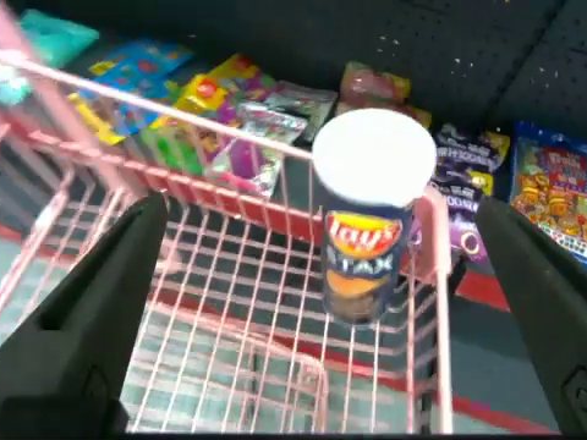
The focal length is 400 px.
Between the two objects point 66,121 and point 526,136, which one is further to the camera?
point 526,136

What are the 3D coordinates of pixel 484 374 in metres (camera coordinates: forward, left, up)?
(0.864, -0.421, -0.341)

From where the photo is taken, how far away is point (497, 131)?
0.68 m

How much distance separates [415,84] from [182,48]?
16.58 inches

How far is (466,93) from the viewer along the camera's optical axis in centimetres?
65.9

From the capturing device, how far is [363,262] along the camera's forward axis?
0.862 ft

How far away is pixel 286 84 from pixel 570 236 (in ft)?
1.64

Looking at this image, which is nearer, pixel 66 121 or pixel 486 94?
pixel 66 121

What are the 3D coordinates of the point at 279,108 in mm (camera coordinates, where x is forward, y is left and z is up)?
(631, 23, 176)

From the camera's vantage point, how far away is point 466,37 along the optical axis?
590 mm

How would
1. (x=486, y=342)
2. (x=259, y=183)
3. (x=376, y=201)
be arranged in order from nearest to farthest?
(x=376, y=201) → (x=259, y=183) → (x=486, y=342)

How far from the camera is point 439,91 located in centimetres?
66.9

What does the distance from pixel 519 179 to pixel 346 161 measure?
0.48 meters

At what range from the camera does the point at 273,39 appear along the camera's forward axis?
2.239 ft

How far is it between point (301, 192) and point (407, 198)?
0.36 m

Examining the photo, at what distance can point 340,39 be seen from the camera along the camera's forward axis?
2.130ft

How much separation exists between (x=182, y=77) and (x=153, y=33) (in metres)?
0.13

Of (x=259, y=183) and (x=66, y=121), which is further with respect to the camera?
(x=259, y=183)

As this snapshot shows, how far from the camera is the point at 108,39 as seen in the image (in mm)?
739

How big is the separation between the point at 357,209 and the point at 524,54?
20.85 inches

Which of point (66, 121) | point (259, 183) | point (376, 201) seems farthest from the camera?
point (259, 183)

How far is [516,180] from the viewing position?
0.59m

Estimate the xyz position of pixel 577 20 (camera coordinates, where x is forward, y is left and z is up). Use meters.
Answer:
(0.528, -0.377, 0.265)
